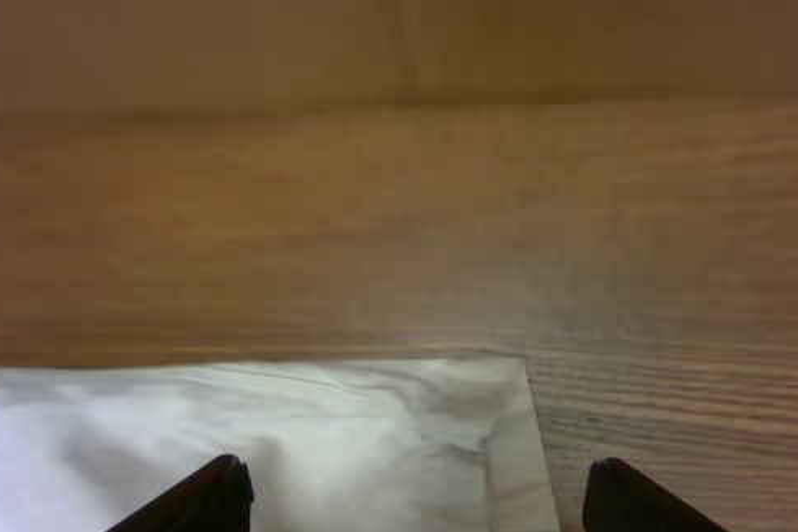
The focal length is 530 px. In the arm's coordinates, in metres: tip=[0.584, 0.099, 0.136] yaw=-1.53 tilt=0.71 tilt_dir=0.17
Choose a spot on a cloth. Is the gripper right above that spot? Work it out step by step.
Cloth: pixel (385, 447)
Going straight down, the gripper lands at: (453, 459)
Error right in the image ≈ -0.031 m
Error up in the image ≈ 0.004 m
Image right, in the arm's axes = (cos(yaw), sin(yaw)) = (cos(-1.53), sin(-1.53)) = (0.041, -0.999)
Image up, in the arm's axes = (-sin(yaw), cos(yaw)) = (0.999, 0.041)
Move = error right · image right + error up · image up = -0.031 · (0.041, -0.999) + 0.004 · (0.999, 0.041) = (0.003, 0.031) m
Target = tip + move = (0.584, 0.099) + (0.003, 0.031) = (0.587, 0.130) m
Length of the move = √(0.003² + 0.031²) = 0.031 m
Lined up (within 0.02 m)? 0.031 ≥ 0.02, so no
